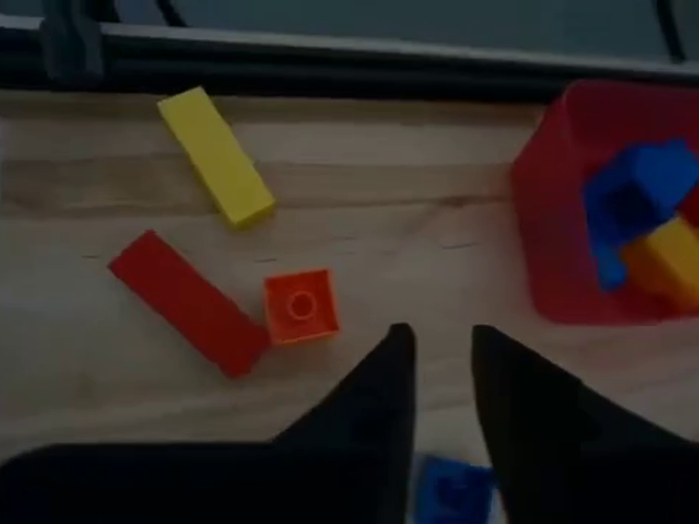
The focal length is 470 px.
the yellow bar at pixel (219, 155) overall length ... 7 centimetres
real distance the orange cube at pixel (299, 309) to the blue block at pixel (453, 488) ... 12 centimetres
distance from the yellow bar at pixel (219, 155) to the red bar at pixel (191, 303) ... 7 centimetres
